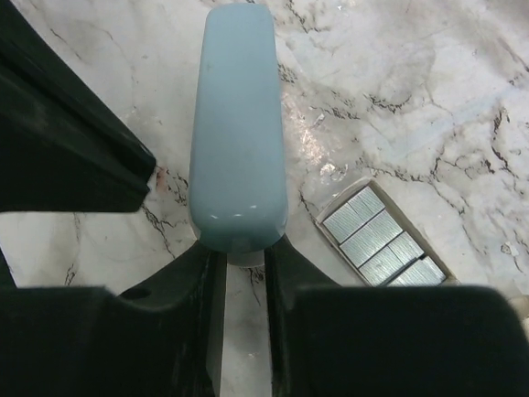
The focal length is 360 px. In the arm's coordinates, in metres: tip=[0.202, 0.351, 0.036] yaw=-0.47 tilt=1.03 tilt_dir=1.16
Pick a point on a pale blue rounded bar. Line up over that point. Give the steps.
Pale blue rounded bar: pixel (237, 202)
Where the gripper would land: (246, 226)
Gap right in the picture ≈ 0.005 m, after correcting for the viewing angle (in raw pixels, the point is left of the landing spot)
Gap up in the picture ≈ 0.005 m
Picture right, in the arm's axes = (cos(yaw), sin(yaw)) = (cos(-0.47), sin(-0.47)) = (0.892, -0.453)
Picture up, in the arm's axes = (-sin(yaw), cos(yaw)) = (0.453, 0.892)
Move = gap right × picture right + gap up × picture up = 0.005 × (0.892, -0.453) + 0.005 × (0.453, 0.892) = (0.007, 0.002) m
New position = tip + move = (0.202, 0.351) + (0.007, 0.002) = (0.209, 0.353) m
Distance to move = √(0.007² + 0.002²) = 0.007 m
Lined up before moving (within 0.02 m)? 0.007 < 0.02, so yes
